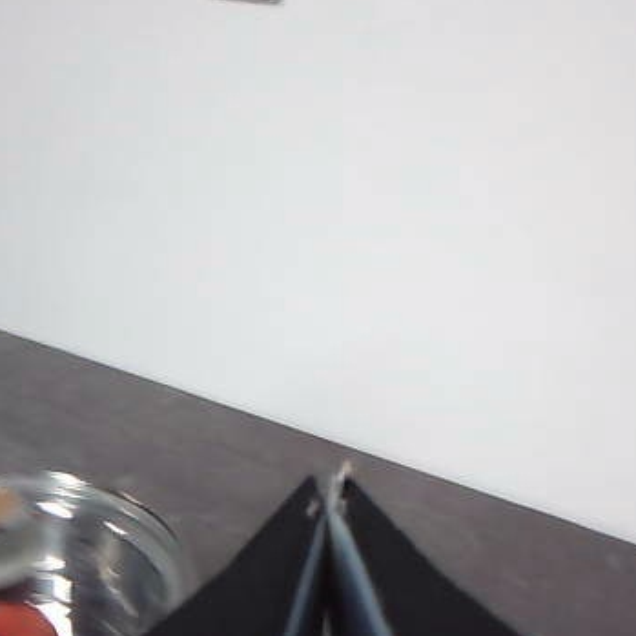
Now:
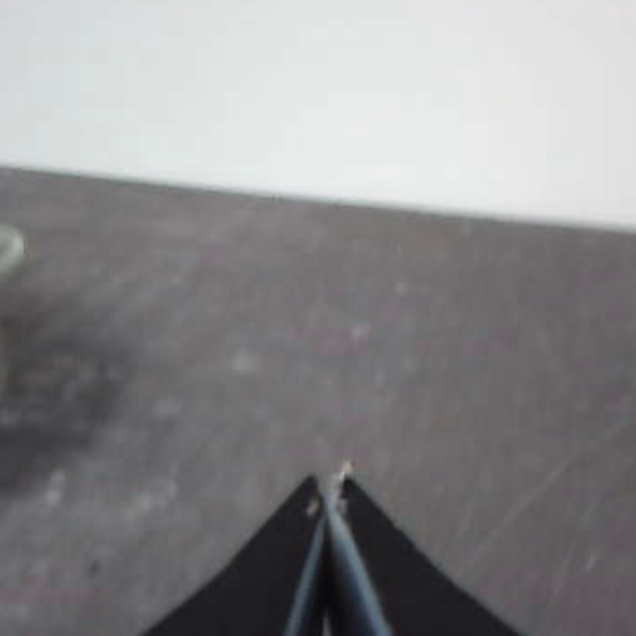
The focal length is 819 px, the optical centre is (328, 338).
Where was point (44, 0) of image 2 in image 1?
[280, 285]
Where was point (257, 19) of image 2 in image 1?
[457, 335]
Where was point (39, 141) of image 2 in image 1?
[252, 386]
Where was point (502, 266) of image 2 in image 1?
out of view
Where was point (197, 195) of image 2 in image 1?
[377, 467]
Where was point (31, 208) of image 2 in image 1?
[237, 465]
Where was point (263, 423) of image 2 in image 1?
out of view
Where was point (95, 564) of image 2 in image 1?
out of view
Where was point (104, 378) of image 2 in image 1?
out of view
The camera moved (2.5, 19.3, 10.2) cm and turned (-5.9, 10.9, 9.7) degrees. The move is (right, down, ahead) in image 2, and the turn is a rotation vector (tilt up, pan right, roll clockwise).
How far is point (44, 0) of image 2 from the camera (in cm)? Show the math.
In image 1: (280, 285)
Lens distortion: small
With the camera's turn undone = (280, 285) rotated by (5.9, -10.9, -9.7) degrees = (103, 219)
Parallax in y = 219 − 0 = 219 px
Pixels from centre = 219 − 338 = -119 px
Depth = (focal length × move down − pixels from centre × move ahead) / parallax = (819 × 19.3 − (-119) × 10.2) / 219 = (15806.7 − (-1213.8)) / 219 = 17020.5 / 219 = 77.7 cm
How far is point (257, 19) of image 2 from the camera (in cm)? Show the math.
In image 1: (457, 335)
Lens distortion: small
With the camera's turn undone = (457, 335) rotated by (5.9, -10.9, -9.7) degrees = (292, 242)
Parallax in y = 242 − 19 = 223 px
Pixels from centre = 242 − 338 = -96 px
Depth = (focal length × move down − pixels from centre × move ahead) / parallax = (819 × 19.3 − (-96) × 10.2) / 223 = (15806.7 − (-979.2)) / 223 = 16785.9 / 223 = 75.3 cm
